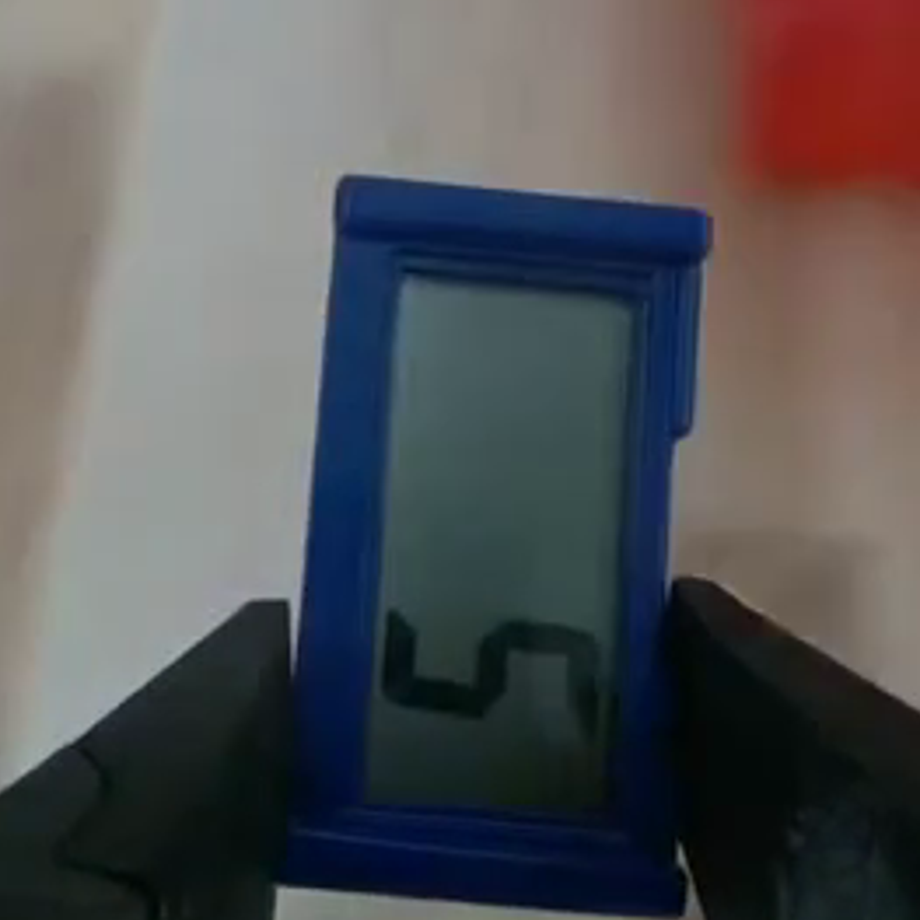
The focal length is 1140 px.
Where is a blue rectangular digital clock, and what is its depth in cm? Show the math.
Position in the image: (484, 788)
Edge pixels: (481, 901), (525, 192)
Size in the image = √((525 - 481)² + (901 - 192)²) = 710 px
Physical size ≈ 6.1 cm
Depth = focal length × physical size / size in the image = 1140 × 6.1 / 710 = 9.8 cm
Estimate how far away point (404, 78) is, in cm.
21.6
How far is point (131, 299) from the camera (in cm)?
20.1
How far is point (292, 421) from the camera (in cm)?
19.2
